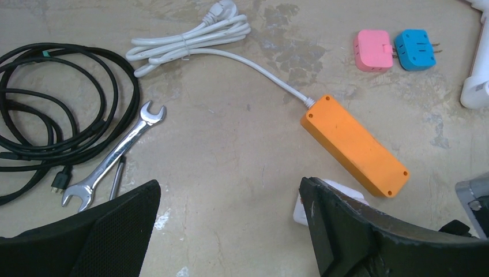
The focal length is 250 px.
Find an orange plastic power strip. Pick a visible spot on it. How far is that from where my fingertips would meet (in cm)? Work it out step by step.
Where the fingertips would meet: pixel (234, 181), depth: about 14.8 cm
Orange plastic power strip: pixel (364, 157), depth: about 32.7 cm
Ahead = object depth - fingertip depth = 32.7 - 14.8 = 17.9 cm
Right of the fingertips: about 16.2 cm
Down from the fingertips: about -0.2 cm
Distance = sqrt(ahead^2 + right^2 + down^2) = sqrt(17.9^2 + 16.2^2 + (-0.2)^2) = 24.1 cm
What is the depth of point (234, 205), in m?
0.33
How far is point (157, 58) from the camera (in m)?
0.32
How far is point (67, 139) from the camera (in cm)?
30.3
